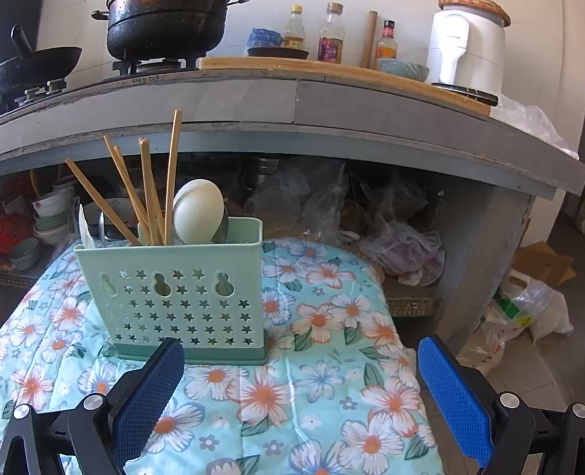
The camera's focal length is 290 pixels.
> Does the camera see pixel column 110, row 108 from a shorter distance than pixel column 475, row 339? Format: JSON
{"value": true}
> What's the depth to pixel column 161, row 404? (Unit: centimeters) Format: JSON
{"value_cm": 7.7}
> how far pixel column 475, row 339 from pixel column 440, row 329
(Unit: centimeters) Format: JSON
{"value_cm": 19.7}
